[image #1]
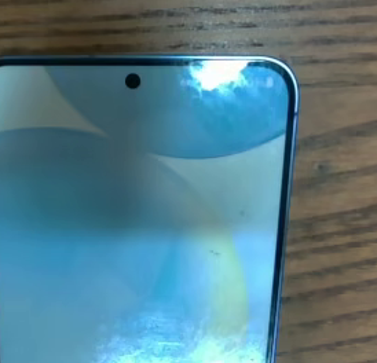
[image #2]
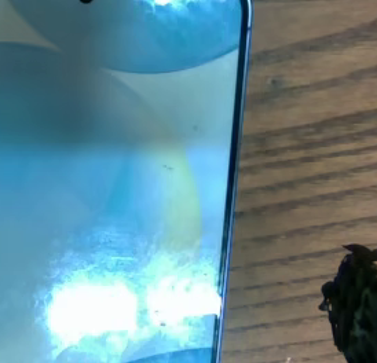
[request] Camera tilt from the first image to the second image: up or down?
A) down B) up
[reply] A
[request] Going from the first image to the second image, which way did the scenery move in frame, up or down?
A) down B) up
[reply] B
